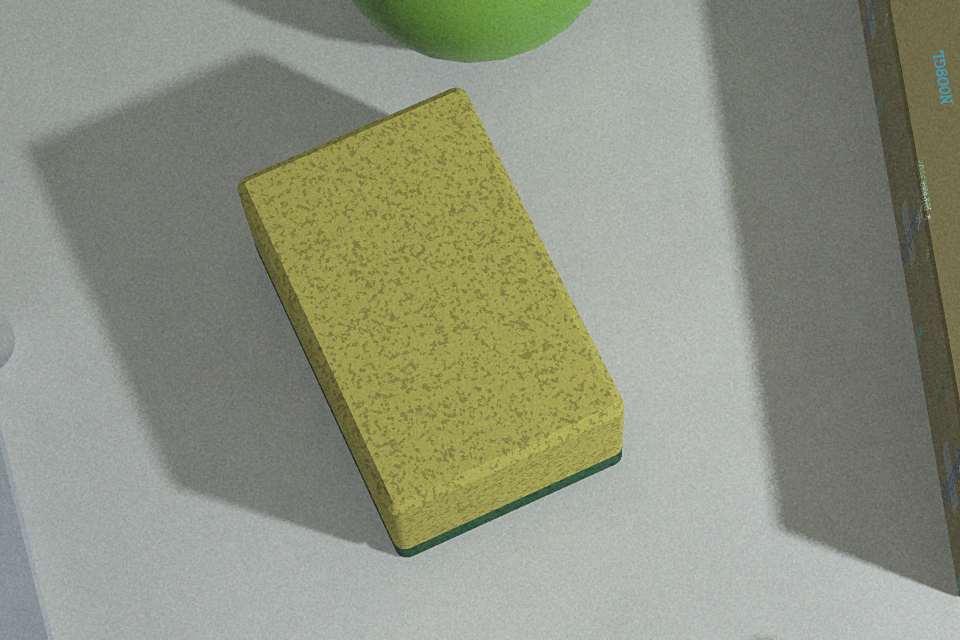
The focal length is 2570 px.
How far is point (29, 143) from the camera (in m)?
0.609
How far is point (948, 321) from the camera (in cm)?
54.6
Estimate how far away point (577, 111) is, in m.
0.606
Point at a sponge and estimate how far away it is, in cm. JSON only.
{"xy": [434, 321], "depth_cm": 55.0}
